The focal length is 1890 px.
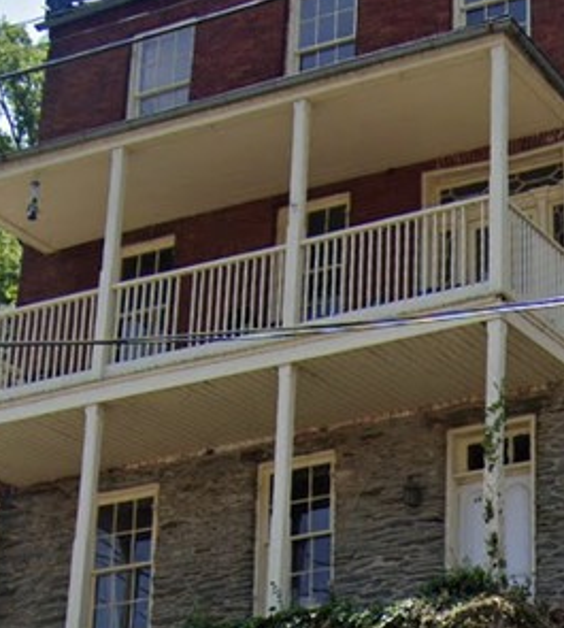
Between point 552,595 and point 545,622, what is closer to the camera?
point 545,622

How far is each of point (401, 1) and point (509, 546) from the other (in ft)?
22.6

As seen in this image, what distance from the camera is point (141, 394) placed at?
19132 millimetres

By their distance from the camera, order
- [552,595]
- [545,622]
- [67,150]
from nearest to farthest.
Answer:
[545,622]
[552,595]
[67,150]

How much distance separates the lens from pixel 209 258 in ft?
71.3

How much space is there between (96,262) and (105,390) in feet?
12.9

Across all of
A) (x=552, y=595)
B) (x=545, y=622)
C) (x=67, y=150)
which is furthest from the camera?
(x=67, y=150)

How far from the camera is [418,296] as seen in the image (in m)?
17.6

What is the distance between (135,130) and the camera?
20.0 metres

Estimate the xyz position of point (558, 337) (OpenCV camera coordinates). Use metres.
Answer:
(2.60, 0.22, 17.72)

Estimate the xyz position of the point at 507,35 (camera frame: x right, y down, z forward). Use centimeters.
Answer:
(213, -264, 1785)

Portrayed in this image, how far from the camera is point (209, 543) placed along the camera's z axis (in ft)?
66.0

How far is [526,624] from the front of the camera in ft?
46.4

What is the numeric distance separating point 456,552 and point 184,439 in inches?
139

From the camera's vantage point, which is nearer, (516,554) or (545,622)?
(545,622)

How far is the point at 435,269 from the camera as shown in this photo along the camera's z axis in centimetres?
1804

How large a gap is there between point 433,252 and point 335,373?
1.53m

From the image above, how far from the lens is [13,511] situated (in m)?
21.8

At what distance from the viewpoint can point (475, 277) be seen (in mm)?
18371

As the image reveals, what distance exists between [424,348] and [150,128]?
416 centimetres

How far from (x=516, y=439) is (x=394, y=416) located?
1.37 metres

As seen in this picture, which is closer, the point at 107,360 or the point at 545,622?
the point at 545,622

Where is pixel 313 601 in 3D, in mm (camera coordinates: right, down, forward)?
(321, 2889, 19023)
